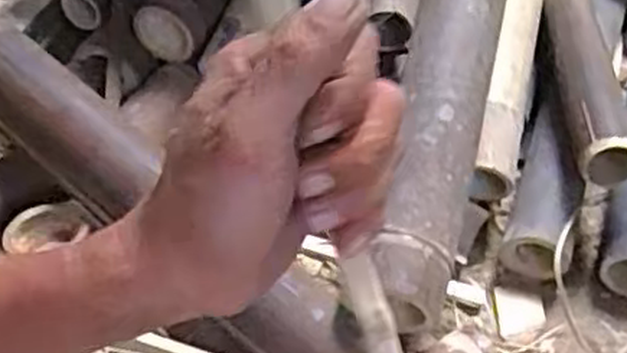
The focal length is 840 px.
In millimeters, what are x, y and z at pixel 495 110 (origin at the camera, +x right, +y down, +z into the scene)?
(177, -65, 808)

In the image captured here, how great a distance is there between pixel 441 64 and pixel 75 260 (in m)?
0.498

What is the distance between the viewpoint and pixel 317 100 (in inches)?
11.47

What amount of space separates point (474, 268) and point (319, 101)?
546 mm

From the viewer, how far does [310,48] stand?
275mm

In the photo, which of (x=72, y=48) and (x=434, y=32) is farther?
(x=72, y=48)

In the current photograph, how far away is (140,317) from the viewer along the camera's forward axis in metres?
0.311

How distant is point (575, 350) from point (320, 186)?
1.714 feet

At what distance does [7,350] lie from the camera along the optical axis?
0.313m

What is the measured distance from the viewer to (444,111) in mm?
716

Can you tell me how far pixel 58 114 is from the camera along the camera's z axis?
2.477 ft

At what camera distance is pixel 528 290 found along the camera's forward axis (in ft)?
2.606

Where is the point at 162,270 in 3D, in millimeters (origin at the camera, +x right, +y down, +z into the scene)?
(-53, 33, 296)

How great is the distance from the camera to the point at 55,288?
0.306 meters

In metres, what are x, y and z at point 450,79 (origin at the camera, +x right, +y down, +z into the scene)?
(0.121, -0.086, 0.735)

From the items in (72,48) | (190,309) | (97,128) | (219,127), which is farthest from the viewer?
(72,48)

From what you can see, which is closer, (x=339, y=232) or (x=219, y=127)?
(x=219, y=127)

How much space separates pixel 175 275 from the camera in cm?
29.8

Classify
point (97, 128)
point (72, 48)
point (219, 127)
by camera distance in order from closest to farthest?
point (219, 127) → point (97, 128) → point (72, 48)

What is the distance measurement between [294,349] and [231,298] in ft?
1.260

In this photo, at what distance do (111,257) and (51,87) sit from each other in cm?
50.6

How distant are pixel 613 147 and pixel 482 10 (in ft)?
0.573
